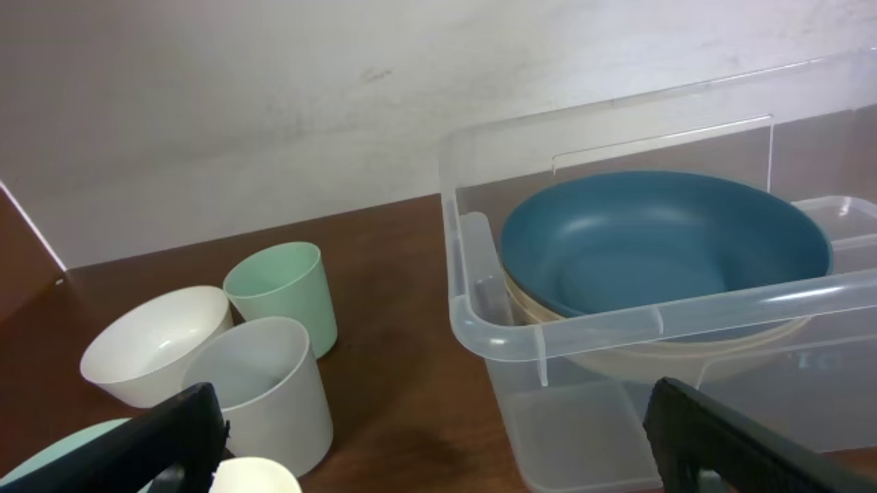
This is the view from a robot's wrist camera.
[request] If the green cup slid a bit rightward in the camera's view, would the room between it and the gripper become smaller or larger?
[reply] smaller
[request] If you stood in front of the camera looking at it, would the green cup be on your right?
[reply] yes
